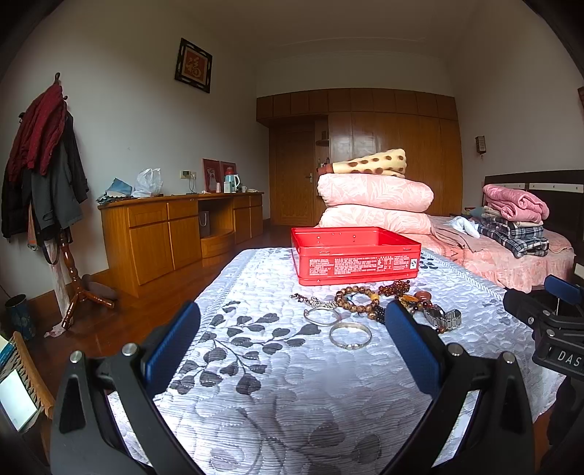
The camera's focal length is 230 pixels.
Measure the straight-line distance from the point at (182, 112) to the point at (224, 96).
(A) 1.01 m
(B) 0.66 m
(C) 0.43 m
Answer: A
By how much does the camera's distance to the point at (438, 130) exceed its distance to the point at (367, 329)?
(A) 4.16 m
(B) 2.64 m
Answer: B
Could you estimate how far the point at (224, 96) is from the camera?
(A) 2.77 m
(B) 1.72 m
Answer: A
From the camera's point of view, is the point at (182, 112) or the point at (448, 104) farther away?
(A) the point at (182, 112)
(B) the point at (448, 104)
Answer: B
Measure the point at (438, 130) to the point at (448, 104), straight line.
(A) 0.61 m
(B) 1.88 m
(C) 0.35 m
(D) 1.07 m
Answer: A
